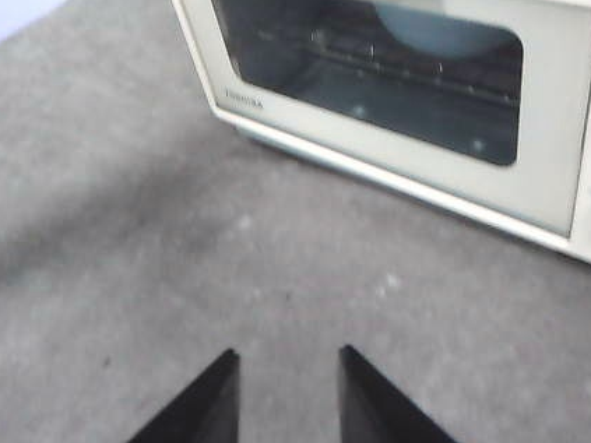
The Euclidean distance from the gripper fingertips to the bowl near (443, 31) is 248 mm.
